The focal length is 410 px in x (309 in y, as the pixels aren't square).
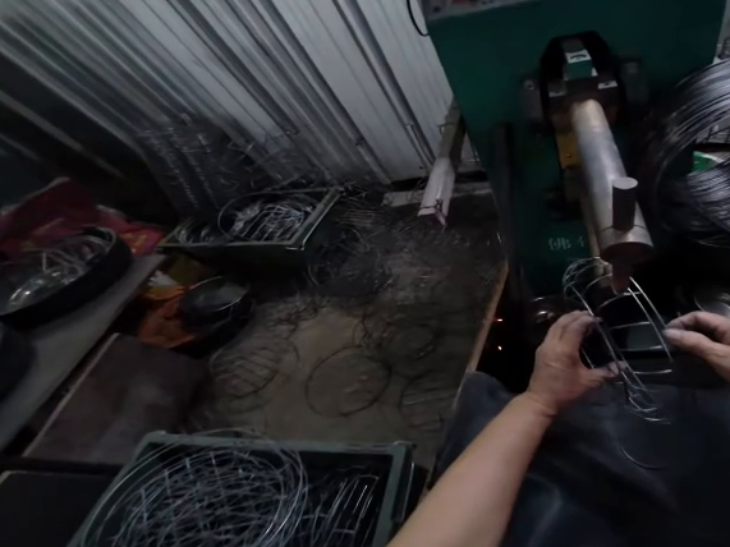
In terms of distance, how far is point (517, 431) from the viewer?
0.40 meters

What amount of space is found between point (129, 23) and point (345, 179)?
0.80 meters

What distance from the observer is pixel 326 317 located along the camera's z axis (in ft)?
5.10

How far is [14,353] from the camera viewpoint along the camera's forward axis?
144.4cm

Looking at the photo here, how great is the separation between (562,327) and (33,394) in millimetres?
1354

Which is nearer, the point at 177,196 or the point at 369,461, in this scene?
the point at 369,461

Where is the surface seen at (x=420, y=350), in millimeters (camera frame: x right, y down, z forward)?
(165, 283, 1188)

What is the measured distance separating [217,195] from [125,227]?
545 millimetres

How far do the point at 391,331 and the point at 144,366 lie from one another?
0.71 metres

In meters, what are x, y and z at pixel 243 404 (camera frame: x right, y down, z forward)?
(-0.325, 0.499, 1.440)

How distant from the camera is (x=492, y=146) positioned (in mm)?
600

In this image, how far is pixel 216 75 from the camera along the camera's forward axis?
1.32m

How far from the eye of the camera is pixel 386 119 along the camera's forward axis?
127.7 cm

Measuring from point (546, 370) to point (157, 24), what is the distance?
1.51 metres

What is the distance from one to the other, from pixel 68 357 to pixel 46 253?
50.2 centimetres

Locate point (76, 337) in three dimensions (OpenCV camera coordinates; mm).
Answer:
(-769, 217, 1469)

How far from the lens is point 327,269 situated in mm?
1507

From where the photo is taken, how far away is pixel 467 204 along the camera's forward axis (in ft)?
4.12

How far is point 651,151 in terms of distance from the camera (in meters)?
0.42
